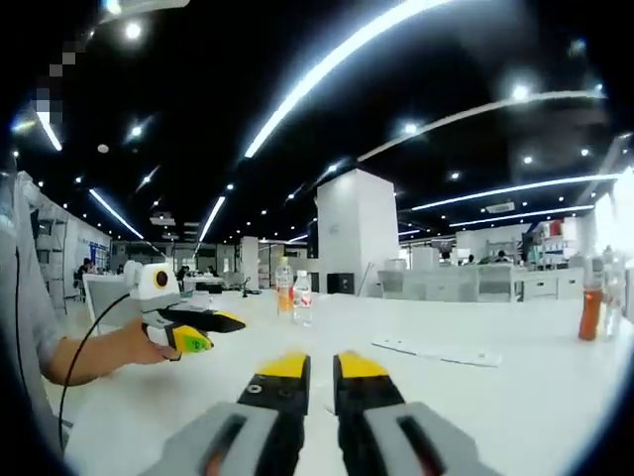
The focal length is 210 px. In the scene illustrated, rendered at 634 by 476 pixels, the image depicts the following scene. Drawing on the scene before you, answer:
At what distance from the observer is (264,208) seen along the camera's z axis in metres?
5.141

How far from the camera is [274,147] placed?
2.940 m

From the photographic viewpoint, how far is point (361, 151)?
3081mm

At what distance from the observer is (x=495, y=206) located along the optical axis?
168.14 inches

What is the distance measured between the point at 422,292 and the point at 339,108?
2347 mm

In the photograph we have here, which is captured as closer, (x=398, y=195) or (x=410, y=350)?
(x=410, y=350)

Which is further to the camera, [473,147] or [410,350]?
[473,147]

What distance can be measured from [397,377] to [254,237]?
18.819 feet

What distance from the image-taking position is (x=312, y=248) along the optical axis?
4310mm

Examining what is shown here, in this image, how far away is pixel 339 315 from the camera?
78.3 cm

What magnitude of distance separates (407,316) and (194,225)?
627.3 cm

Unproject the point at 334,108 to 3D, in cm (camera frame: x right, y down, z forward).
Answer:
(18.4, -182.9, 217.9)

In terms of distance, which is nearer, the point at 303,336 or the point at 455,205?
the point at 303,336

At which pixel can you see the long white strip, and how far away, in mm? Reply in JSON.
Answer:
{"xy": [436, 350], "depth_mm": 345}

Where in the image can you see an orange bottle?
(591,309)

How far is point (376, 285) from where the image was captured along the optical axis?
2.856 metres

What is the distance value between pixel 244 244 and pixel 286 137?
3434 mm

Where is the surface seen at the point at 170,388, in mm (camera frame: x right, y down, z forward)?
(-219, 198, 199)

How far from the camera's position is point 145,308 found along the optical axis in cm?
19.9
